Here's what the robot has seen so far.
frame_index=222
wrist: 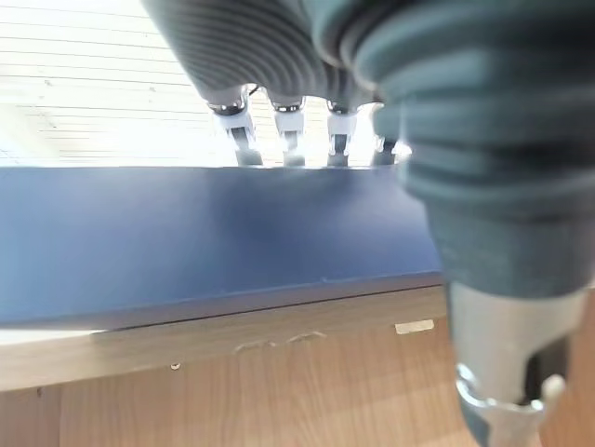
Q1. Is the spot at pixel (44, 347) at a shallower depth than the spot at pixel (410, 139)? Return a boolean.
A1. False

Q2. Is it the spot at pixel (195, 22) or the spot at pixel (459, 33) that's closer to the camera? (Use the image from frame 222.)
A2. spot at pixel (459, 33)

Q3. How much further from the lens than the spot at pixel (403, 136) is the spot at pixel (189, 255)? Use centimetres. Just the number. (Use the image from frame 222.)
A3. 2.7

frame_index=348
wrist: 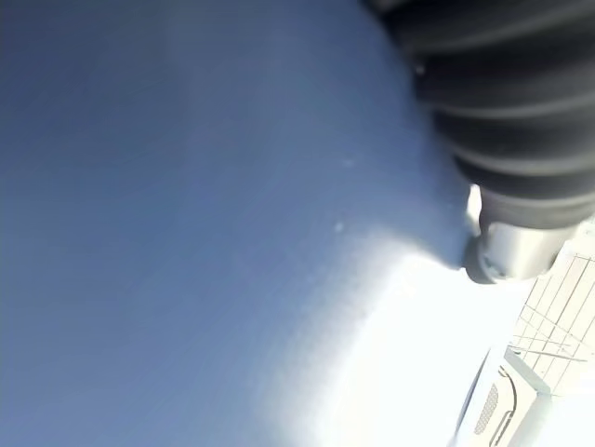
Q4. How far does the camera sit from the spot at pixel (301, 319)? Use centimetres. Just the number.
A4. 9.0

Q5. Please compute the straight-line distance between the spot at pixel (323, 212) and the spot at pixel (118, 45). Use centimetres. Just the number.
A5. 5.6

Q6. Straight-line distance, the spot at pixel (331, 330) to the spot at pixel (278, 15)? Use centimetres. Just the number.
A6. 8.6

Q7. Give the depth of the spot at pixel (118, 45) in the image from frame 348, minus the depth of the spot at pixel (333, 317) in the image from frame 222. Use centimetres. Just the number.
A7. -7.2

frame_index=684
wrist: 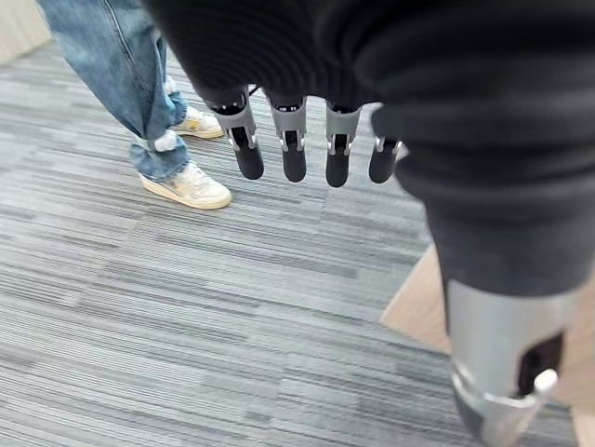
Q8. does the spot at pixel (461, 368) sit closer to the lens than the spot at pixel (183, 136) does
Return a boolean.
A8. True

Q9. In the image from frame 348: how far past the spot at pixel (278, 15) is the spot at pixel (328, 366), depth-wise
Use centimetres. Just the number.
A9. 4.2

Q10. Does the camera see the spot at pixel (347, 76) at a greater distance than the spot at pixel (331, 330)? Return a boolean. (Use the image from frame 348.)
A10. False

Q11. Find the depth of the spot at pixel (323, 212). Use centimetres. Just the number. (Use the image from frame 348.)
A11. 8.1

